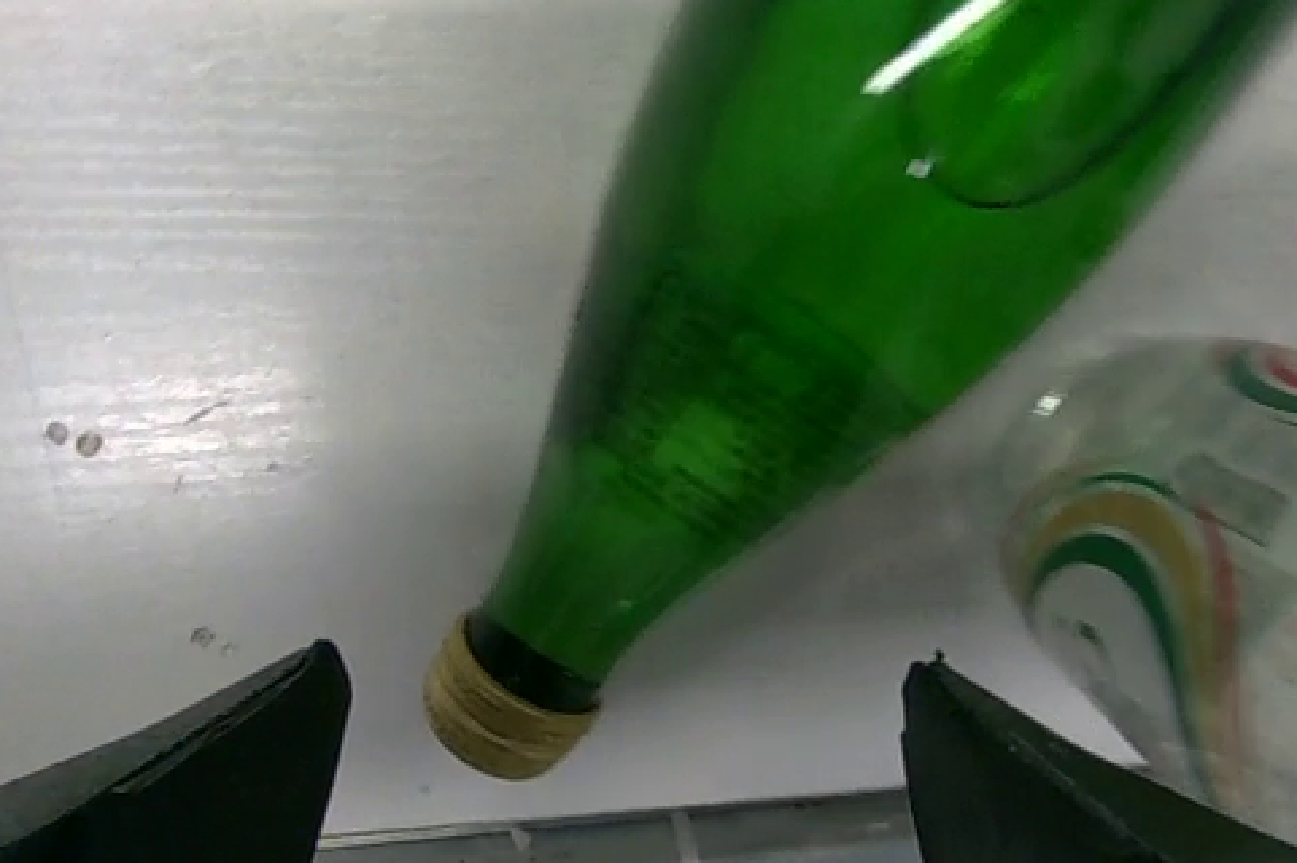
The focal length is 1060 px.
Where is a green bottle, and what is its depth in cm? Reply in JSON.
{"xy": [842, 333], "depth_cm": 13.1}
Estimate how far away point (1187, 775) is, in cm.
13.4
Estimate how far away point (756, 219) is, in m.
0.128
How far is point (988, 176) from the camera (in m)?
0.119
